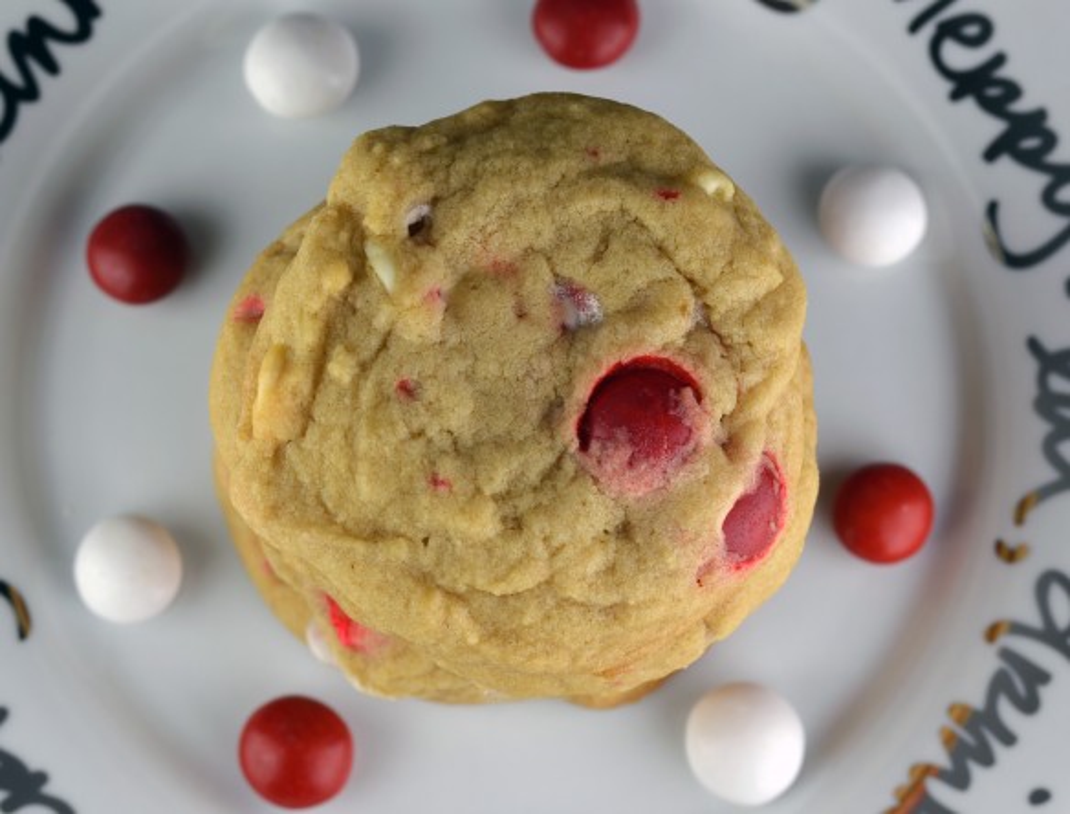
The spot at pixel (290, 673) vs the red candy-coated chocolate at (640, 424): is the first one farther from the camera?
Yes.
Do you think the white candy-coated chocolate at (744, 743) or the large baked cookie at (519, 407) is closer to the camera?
The large baked cookie.
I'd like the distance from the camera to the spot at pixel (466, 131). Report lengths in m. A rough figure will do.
0.19m.
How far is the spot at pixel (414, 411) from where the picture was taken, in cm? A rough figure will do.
19cm.
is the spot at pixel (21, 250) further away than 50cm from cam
No.
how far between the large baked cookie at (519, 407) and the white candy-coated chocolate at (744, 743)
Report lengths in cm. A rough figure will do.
7cm.
